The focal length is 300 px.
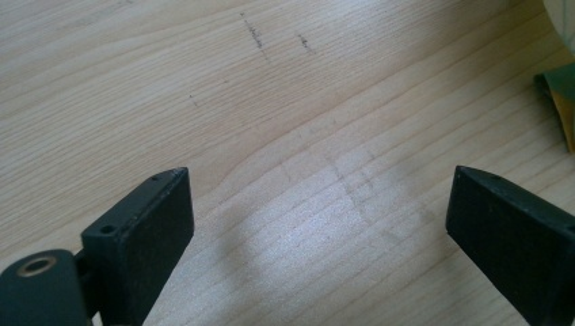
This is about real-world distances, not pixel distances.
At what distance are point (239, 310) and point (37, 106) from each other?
0.508 feet

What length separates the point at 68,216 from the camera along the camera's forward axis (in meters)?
0.133

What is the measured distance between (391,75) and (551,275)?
102 millimetres

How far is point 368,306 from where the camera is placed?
0.344ft

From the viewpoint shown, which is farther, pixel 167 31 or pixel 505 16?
pixel 167 31

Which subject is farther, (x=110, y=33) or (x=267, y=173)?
(x=110, y=33)

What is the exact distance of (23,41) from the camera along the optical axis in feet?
0.591

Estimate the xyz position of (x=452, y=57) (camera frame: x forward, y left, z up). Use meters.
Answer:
(0.139, -0.078, 0.050)

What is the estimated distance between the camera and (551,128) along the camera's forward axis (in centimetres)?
12.1

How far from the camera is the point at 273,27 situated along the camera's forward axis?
16.0 cm

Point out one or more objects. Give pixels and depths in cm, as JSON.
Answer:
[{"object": "cloth", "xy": [559, 102], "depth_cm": 12.1}]

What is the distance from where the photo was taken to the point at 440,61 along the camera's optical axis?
0.456 feet

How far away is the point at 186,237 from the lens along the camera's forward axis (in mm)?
90

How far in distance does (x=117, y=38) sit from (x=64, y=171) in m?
0.083

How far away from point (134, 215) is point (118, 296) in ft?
0.056

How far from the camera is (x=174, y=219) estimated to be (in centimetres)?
8.2

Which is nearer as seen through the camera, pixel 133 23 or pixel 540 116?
pixel 540 116

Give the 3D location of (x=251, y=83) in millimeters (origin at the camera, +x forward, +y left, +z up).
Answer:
(148, 18, 40)
